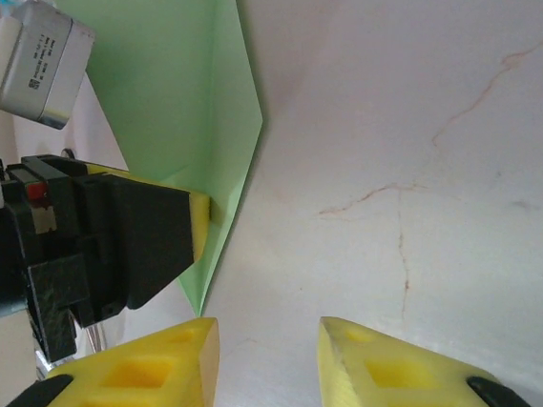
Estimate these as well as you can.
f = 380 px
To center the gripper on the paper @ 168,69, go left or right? Left.
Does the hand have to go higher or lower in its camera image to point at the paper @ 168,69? Up.
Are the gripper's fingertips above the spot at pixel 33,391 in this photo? Yes.
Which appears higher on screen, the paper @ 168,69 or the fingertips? The paper @ 168,69.
